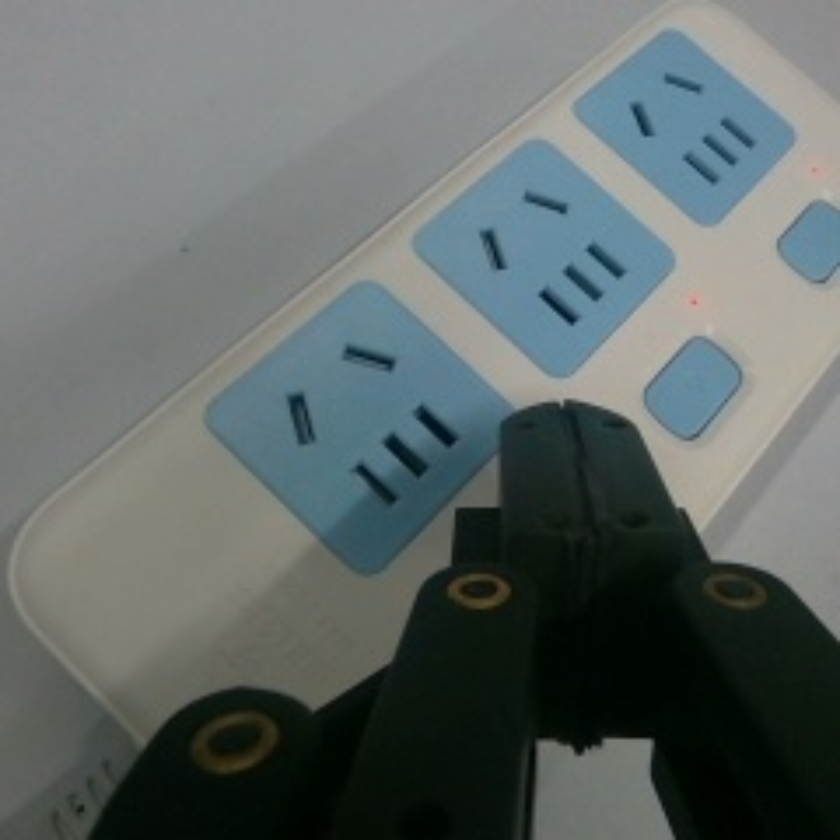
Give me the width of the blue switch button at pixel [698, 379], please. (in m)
0.011m
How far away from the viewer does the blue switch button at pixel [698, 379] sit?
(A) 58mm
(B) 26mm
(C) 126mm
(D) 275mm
(C)
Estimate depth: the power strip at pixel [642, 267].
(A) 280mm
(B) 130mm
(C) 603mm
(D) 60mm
(B)
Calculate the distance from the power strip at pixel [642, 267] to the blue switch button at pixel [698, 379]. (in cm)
2.2cm
